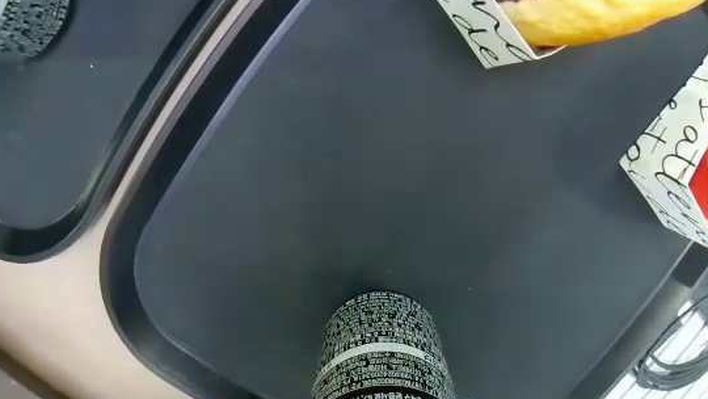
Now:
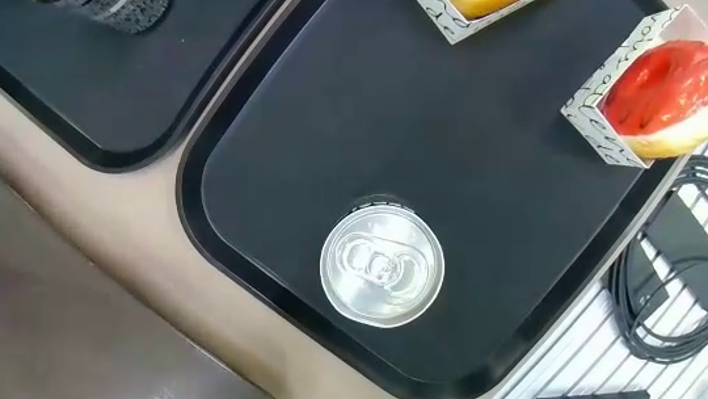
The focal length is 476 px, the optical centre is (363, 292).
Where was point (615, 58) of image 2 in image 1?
[691, 97]
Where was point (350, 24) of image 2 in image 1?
[339, 36]
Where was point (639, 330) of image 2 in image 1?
[647, 360]
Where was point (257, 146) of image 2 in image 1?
[208, 221]
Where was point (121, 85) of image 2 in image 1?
[14, 137]
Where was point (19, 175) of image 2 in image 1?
out of view
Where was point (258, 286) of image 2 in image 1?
out of view
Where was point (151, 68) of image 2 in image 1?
[51, 111]
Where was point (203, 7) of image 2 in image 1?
[118, 14]
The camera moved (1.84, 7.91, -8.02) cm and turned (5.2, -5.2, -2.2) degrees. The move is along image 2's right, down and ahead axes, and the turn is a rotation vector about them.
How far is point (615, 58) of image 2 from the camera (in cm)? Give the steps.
Match in image 1: (691, 97)
Lens distortion: too large to triangulate
Estimated depth ≈ 25.5 cm
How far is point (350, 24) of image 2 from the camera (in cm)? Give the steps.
Match in image 1: (339, 36)
Lens distortion: too large to triangulate
Estimated depth ≈ 26.8 cm
